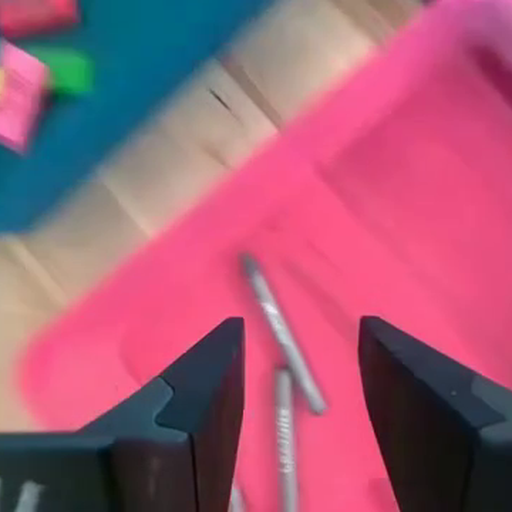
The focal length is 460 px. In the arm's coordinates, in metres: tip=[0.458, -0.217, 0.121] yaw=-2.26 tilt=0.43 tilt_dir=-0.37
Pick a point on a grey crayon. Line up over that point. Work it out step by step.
Grey crayon: at (280, 329)
Going straight down, the gripper lands at: (320, 305)
Offset right in the image ≈ -0.020 m
Offset up in the image ≈ -0.011 m
Image right, in the arm's axes = (cos(yaw), sin(yaw)) = (cos(-2.26), sin(-2.26)) = (-0.636, -0.772)
Image up, in the arm's axes = (-sin(yaw), cos(yaw)) = (0.772, -0.636)
Move = offset right × image right + offset up × image up = -0.020 × (-0.636, -0.772) + (-0.011) × (0.772, -0.636) = (0.004, 0.022) m
Goal = tip + move = (0.458, -0.217) + (0.004, 0.022) = (0.462, -0.195) m
Distance to move = √(0.004² + 0.022²) = 0.022 m
Already lined up (within 0.02 m)? 0.022 ≥ 0.02, so no
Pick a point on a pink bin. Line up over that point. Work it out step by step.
Pink bin: at (502, 140)
Going straight down, the gripper lands at: (320, 305)
Offset right in the image ≈ 0.089 m
Offset up in the image ≈ 0.082 m
Image right, in the arm's axes = (cos(yaw), sin(yaw)) = (cos(-2.26), sin(-2.26)) = (-0.636, -0.772)
Image up, in the arm's axes = (-sin(yaw), cos(yaw)) = (0.772, -0.636)
Move = offset right × image right + offset up × image up = 0.089 × (-0.636, -0.772) + 0.082 × (0.772, -0.636) = (0.007, -0.121) m
Goal = tip + move = (0.458, -0.217) + (0.007, -0.121) = (0.465, -0.338) m
Distance to move = √(0.007² + (-0.121)²) = 0.121 m
Already lined up (within 0.02 m)? 0.121 ≥ 0.02, so no
